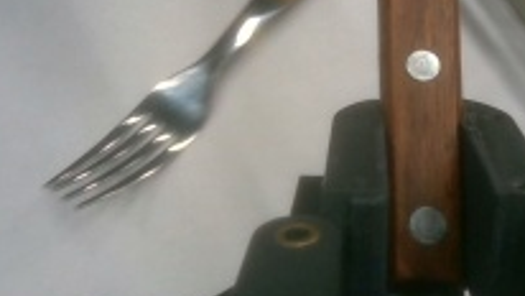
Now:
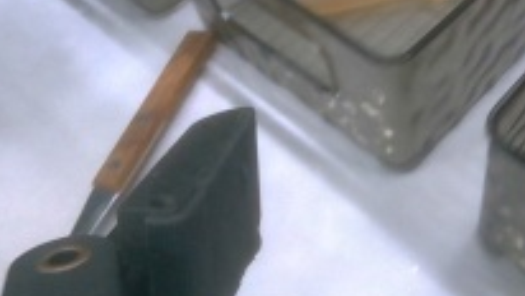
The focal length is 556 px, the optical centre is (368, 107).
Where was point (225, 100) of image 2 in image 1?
out of view
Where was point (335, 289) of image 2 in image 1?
hidden
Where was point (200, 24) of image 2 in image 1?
out of view
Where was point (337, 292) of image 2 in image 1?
hidden
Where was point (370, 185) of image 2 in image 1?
out of view
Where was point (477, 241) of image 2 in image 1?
out of view
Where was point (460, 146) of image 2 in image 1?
out of view
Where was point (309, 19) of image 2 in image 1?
out of view
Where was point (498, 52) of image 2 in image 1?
out of view
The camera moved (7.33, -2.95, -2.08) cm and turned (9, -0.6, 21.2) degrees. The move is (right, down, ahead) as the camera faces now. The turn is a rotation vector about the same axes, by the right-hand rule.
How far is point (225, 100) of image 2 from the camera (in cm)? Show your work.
Match in image 1: out of view, so can't triangulate
Depth by eye ≈ 27.8 cm
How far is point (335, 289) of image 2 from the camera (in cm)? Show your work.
Match in image 1: hidden, so can't triangulate
Depth by eye ≈ 21.8 cm
